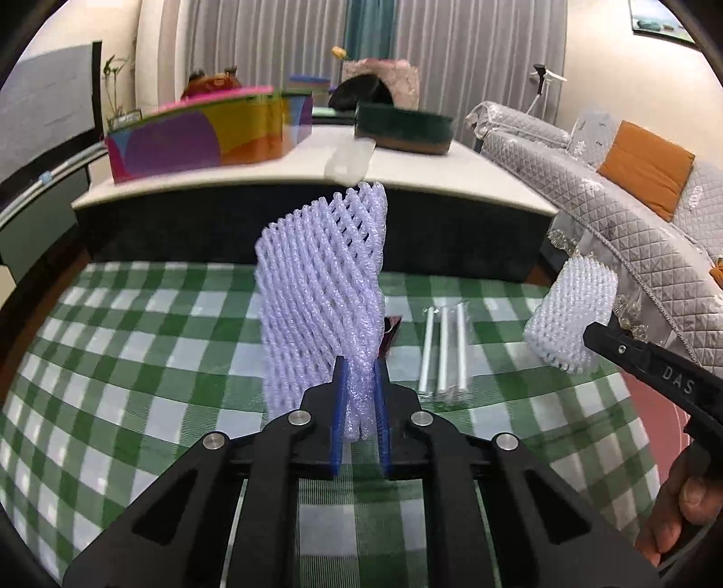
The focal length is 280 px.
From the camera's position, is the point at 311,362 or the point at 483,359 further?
the point at 483,359

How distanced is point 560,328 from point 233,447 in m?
0.20

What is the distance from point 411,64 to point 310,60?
705 millimetres

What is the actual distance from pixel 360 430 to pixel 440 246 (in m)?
0.19

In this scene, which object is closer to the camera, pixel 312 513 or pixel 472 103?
pixel 312 513

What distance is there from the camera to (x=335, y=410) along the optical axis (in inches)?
3.22

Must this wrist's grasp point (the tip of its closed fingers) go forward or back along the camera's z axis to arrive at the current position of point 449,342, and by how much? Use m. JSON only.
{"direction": "forward", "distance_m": 0.079}

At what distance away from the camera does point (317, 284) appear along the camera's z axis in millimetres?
138

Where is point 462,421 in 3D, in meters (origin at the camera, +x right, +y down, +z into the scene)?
(0.070, 0.087, 0.169)

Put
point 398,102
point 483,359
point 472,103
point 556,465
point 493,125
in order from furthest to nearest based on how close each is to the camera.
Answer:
point 472,103 → point 493,125 → point 398,102 → point 483,359 → point 556,465

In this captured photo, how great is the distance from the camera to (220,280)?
0.26 metres

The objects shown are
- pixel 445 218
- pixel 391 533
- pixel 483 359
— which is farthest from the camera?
pixel 445 218

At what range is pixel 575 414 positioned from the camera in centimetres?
16.7

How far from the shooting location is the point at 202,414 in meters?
0.15

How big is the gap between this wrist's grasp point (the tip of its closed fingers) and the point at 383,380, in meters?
0.03

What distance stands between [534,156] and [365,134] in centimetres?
96.8

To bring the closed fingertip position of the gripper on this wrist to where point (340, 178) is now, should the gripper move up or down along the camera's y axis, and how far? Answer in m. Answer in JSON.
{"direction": "up", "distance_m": 0.125}

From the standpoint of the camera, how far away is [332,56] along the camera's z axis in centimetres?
136.7

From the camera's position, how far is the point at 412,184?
22.1 cm

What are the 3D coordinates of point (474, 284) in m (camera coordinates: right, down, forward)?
(0.121, -0.012, 0.282)

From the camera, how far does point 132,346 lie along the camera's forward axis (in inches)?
7.15

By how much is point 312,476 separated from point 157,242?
0.30 meters

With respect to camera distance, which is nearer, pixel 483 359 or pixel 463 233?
pixel 483 359

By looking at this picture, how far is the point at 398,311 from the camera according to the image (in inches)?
9.77

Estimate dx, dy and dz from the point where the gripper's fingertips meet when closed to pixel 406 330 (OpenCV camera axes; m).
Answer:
(0.037, -0.005, 0.100)

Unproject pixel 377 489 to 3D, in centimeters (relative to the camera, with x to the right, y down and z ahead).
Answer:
(0.9, 11.3, 13.3)

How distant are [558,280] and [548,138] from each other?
1784mm
